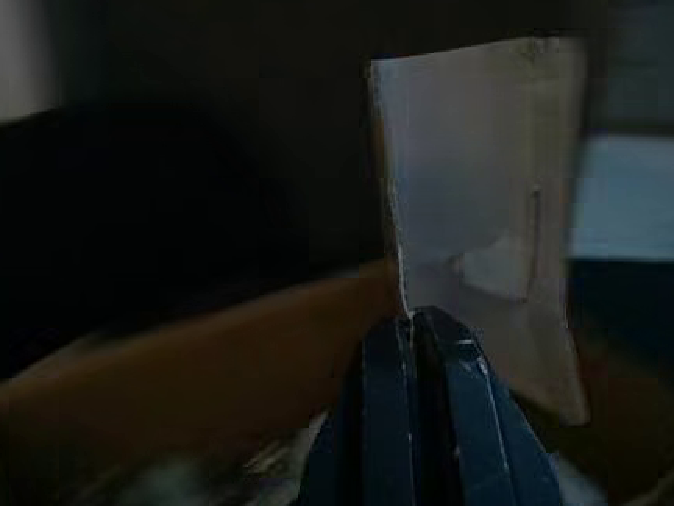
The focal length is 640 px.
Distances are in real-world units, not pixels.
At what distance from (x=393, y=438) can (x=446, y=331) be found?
0.023 metres

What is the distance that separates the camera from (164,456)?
480mm

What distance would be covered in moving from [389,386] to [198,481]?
0.452 m

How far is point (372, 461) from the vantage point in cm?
7.2

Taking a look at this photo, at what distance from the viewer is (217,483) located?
0.496 m

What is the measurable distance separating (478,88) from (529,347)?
0.059 metres

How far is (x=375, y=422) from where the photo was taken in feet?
0.254

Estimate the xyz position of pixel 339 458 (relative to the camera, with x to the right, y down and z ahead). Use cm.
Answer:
(0.0, 2.5, 7.7)

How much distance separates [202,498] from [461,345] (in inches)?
17.38

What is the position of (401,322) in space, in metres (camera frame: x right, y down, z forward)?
(0.011, 0.012, 0.107)

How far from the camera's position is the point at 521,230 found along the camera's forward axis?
13.9 centimetres

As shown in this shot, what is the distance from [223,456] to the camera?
1.687 ft

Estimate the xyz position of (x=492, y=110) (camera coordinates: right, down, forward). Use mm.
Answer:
(33, -30, 134)

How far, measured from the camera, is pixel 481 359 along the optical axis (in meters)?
0.087

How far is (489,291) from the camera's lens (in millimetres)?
143

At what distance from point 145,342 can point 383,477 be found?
414 millimetres

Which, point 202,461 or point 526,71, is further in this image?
point 202,461

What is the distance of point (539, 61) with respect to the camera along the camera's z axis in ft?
0.426
